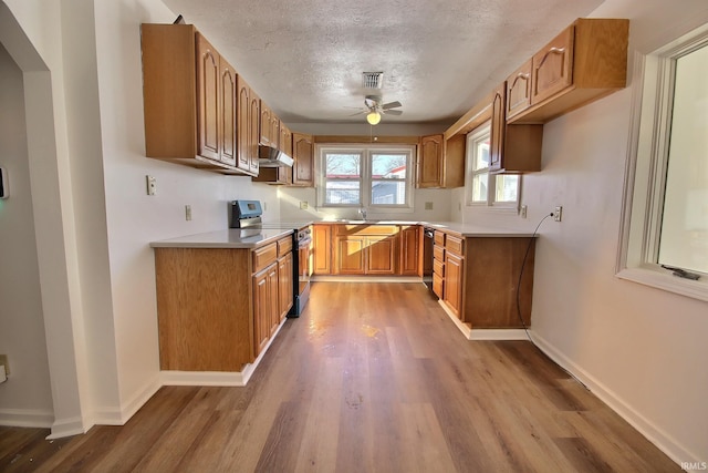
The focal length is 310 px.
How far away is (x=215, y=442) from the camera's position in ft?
4.78

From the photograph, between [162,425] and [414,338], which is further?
[414,338]

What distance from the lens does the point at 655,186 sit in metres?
1.57

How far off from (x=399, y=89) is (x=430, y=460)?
10.5 feet

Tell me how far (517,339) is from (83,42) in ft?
11.2

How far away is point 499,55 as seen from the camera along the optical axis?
8.42 feet

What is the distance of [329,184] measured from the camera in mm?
4938

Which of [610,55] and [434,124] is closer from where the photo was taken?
[610,55]

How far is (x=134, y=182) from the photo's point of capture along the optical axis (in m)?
1.68

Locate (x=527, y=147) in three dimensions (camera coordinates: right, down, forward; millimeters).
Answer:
(1396, -714, 2475)

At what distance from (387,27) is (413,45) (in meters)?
0.34

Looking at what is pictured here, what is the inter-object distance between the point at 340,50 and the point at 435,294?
9.28ft

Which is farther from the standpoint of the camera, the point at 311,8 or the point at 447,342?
the point at 447,342

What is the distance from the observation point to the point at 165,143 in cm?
174

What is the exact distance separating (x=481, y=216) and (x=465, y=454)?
2824 millimetres

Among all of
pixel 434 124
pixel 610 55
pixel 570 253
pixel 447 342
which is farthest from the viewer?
pixel 434 124

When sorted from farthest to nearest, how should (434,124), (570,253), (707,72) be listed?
(434,124), (570,253), (707,72)

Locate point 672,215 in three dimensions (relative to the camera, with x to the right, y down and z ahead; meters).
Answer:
(1.60, -0.11, 1.54)

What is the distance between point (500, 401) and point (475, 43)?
2498 mm

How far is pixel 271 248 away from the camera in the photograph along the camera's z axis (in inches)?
89.7

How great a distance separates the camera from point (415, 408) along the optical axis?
170cm

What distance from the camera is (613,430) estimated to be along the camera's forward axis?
1.55 metres

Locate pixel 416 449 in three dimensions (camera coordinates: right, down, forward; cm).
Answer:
(29, 98, 141)
